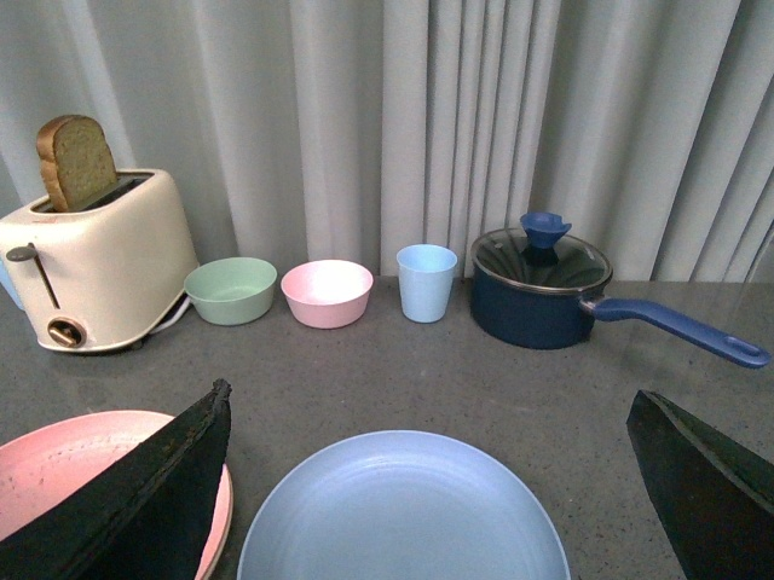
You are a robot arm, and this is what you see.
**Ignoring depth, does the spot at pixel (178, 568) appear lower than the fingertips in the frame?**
Yes.

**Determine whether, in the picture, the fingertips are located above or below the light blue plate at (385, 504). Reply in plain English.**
In the picture, the fingertips are above the light blue plate at (385, 504).

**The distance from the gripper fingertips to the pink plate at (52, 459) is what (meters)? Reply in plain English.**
Distance from the fingertips to the pink plate at (52, 459): 0.435 m.

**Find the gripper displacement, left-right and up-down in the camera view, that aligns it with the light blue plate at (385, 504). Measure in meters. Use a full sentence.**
Centering the claw on the light blue plate at (385, 504) means moving it 0.010 m to the left and 0.270 m down.

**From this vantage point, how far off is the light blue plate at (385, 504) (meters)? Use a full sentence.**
Along the camera's viewing axis, the light blue plate at (385, 504) is 0.387 m out.

